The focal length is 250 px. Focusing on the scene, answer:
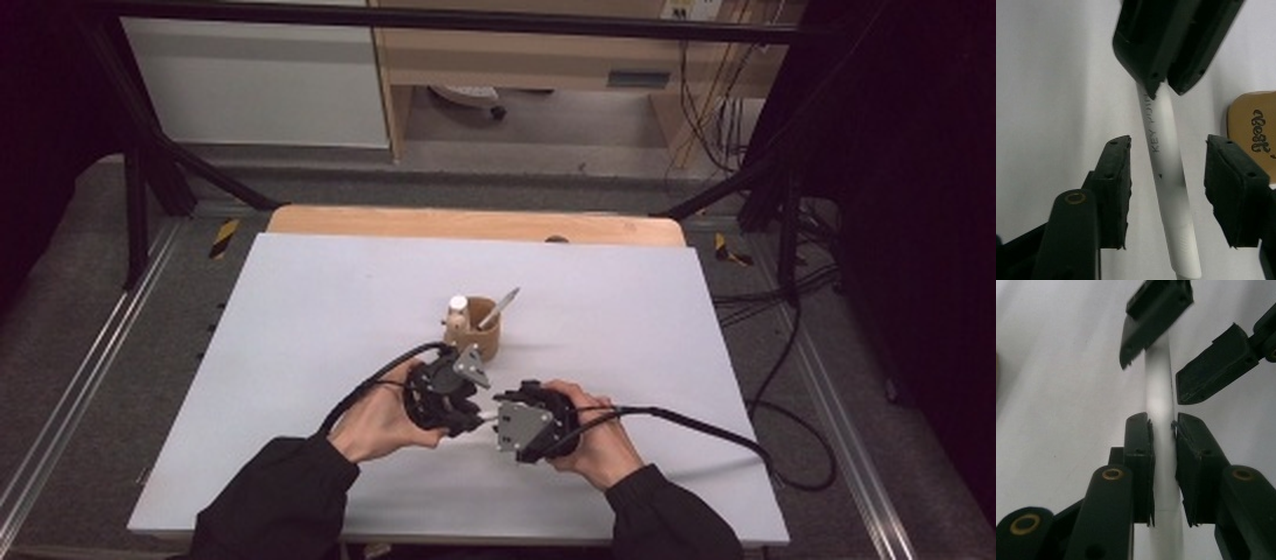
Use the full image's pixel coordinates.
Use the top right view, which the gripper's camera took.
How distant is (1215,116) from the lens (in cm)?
21.6

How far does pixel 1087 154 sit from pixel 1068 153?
11 mm

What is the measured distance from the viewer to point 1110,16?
0.180m

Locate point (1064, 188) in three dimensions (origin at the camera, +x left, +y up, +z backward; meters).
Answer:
(0.039, -0.026, -0.139)

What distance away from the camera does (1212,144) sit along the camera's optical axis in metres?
0.089

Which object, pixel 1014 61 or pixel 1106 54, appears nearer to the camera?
pixel 1014 61

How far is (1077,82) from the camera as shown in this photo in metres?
0.156

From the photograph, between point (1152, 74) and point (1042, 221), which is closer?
point (1152, 74)

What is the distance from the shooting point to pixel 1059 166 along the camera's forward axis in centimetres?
14.0

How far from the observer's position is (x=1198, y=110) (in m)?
0.206

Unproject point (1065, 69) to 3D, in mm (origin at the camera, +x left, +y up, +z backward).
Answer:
(42, 42, -154)

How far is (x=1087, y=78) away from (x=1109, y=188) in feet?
0.345

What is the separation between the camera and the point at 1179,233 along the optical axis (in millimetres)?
101

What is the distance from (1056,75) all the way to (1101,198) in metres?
0.102

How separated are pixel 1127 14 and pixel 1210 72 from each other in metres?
0.157

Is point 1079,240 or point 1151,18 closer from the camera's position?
point 1079,240

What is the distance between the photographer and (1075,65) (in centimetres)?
15.8
